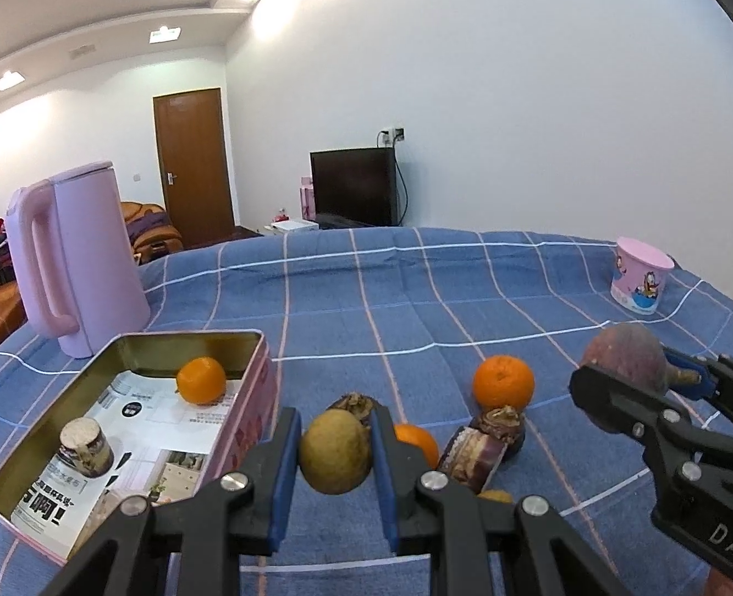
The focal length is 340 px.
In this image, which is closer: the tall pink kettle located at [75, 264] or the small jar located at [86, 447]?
The small jar
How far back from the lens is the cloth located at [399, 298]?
About 390 mm
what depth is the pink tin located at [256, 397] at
About 197 mm
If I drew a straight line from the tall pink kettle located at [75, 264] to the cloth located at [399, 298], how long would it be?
About 368 mm
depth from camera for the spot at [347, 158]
About 1774 mm
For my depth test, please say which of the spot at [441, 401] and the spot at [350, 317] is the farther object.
The spot at [350, 317]
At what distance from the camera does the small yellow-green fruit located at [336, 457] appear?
About 94 mm
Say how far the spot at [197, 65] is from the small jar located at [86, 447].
About 4681 mm
